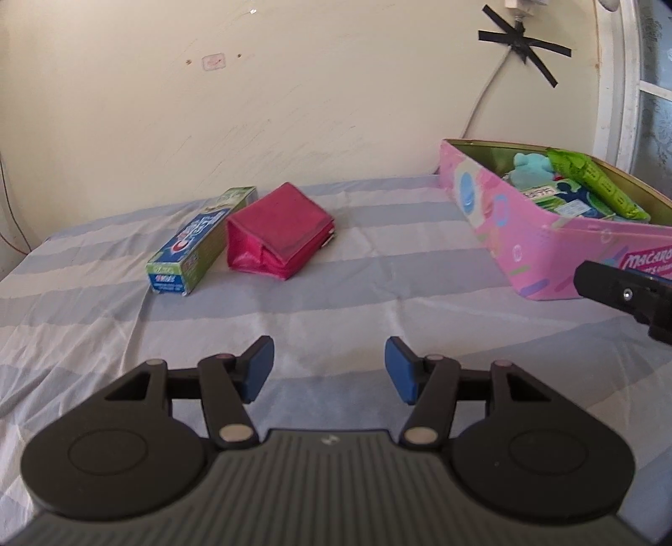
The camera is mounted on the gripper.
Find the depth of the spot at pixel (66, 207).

411mm.

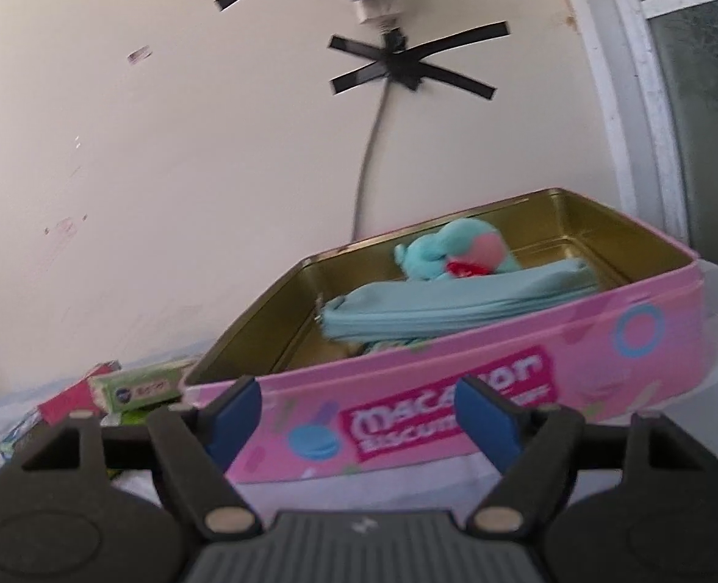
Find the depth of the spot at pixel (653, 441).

75mm.

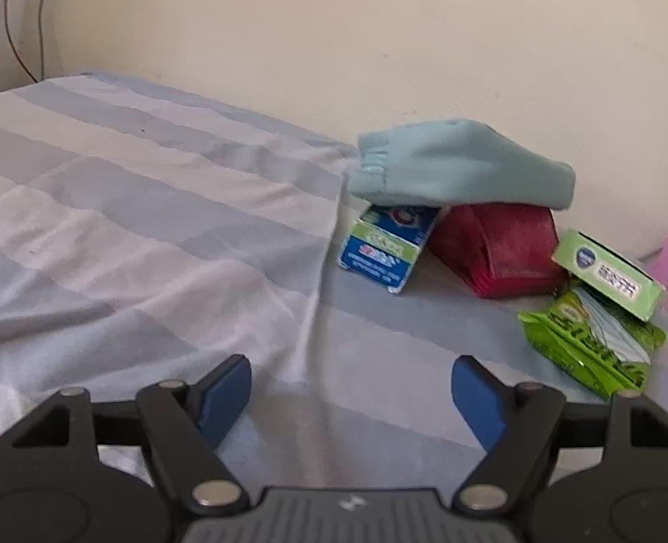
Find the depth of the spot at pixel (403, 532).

53mm.

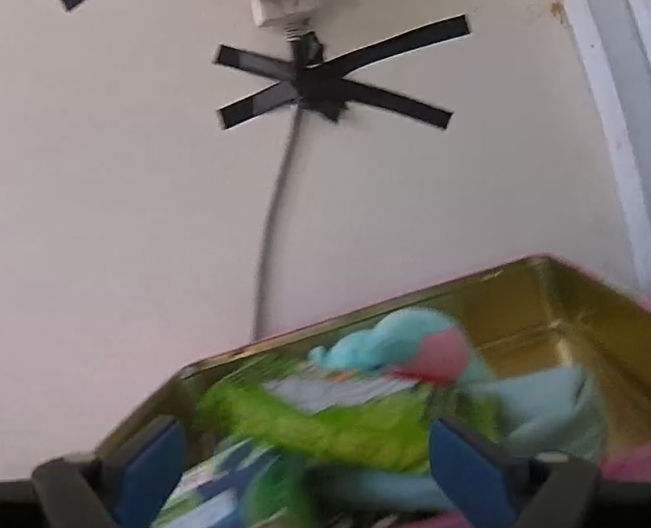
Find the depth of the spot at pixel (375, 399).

253mm.

